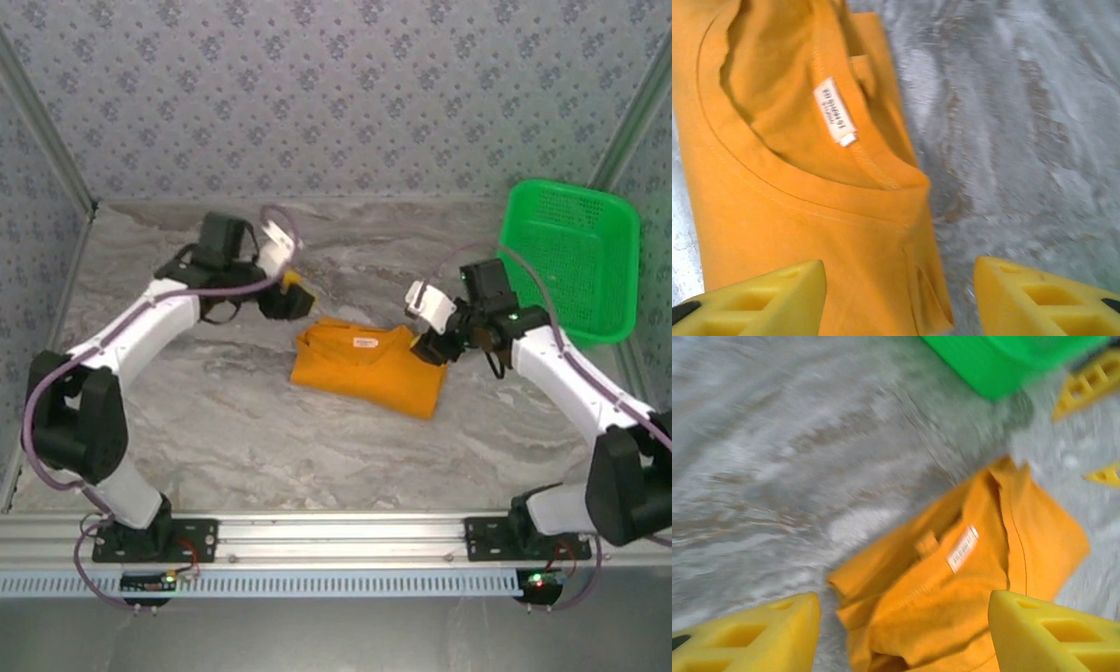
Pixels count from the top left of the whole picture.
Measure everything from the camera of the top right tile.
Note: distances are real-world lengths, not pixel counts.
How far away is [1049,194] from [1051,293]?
0.207 meters

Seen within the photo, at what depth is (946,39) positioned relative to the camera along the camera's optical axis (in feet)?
0.896

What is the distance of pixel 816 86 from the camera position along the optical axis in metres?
0.181

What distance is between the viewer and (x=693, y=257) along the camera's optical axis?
0.190 m

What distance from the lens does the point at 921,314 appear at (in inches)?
6.86

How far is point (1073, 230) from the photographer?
248 millimetres

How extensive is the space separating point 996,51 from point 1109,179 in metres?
0.170

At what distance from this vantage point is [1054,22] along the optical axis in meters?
0.304

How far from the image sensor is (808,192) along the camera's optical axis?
0.158m

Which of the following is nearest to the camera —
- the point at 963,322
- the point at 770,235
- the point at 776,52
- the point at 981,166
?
the point at 770,235

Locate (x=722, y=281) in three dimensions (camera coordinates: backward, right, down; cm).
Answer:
(-15.6, -10.1, 6.6)

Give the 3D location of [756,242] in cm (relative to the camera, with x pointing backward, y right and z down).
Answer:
(-15.4, -8.0, 4.2)

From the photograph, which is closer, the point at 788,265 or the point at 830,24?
the point at 788,265

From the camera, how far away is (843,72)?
179mm

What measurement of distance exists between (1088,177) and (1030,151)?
6.5cm

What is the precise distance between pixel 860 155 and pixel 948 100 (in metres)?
0.124

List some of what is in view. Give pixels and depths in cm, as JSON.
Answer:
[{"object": "neck label", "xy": [834, 111], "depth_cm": 17.6}]

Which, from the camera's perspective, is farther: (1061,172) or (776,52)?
(1061,172)
